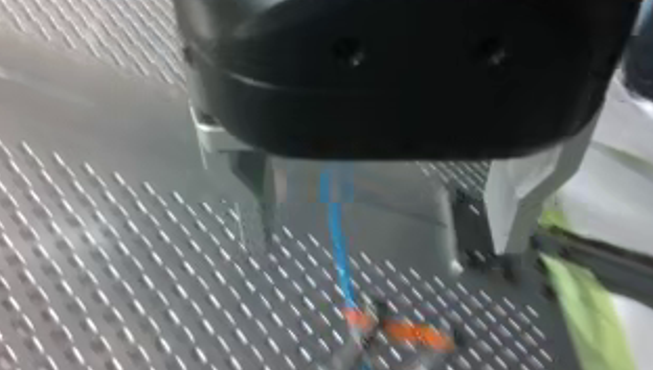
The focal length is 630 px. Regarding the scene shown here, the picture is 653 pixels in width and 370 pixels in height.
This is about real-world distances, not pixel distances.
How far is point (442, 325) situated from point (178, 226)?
0.633ft

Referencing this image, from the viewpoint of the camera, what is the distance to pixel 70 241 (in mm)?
379

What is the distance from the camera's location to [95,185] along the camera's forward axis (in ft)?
1.39

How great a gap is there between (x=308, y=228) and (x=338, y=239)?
0.077ft

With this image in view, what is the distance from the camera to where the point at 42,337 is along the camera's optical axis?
328mm

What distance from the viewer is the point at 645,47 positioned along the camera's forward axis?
1051 mm

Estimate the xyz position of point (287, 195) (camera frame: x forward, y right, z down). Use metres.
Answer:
(0.486, -0.030, 0.008)

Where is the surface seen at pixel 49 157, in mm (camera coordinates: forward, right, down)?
(424, -183, -18)

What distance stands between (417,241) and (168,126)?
0.704 feet

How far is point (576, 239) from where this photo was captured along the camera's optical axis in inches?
23.63

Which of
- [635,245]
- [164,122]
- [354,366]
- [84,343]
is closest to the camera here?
[84,343]

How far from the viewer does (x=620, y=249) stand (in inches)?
24.01

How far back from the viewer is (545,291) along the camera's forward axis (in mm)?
513

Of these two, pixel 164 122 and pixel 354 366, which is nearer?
pixel 354 366

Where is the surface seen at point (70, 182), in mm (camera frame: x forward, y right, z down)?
(415, -166, -1)

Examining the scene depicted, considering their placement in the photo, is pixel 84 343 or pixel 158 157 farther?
pixel 158 157

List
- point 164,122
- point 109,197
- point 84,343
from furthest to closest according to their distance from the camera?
point 164,122
point 109,197
point 84,343

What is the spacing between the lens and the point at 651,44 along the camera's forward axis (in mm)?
1043

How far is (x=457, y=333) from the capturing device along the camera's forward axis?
44.0cm

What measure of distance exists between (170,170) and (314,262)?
4.87 inches

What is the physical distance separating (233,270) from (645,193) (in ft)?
1.77

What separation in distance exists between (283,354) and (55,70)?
29.0 cm

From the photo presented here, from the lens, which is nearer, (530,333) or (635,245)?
(530,333)
